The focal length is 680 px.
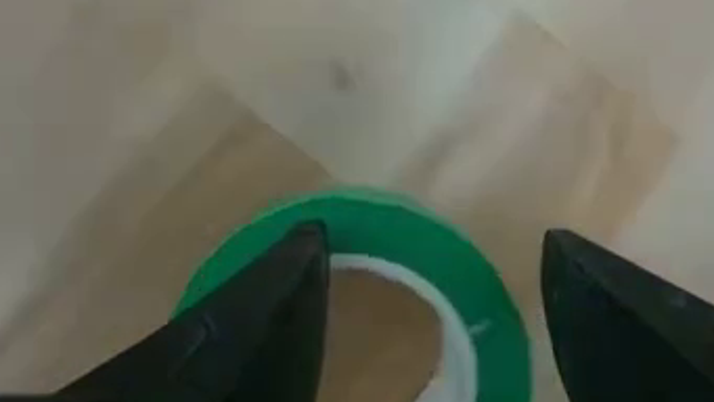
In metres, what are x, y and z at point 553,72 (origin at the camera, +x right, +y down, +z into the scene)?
(0.038, -0.025, 0.127)

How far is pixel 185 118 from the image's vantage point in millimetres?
126

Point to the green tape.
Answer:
[484, 344]

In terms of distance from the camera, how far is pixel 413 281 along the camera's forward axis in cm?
11.7

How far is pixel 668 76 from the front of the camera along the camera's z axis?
0.417ft

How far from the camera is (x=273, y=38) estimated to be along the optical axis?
12.5 cm

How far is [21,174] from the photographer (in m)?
0.127

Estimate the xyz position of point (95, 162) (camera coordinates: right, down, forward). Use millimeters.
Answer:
(-49, -7, 127)

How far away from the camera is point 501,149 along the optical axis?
0.421 feet

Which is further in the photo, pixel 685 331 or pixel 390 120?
pixel 390 120

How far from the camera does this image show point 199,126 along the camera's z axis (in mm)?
126

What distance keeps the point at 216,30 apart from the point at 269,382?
2.89 inches

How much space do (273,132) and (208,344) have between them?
0.063m

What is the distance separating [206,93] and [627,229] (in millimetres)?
84

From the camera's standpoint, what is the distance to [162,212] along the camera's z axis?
12.8 cm
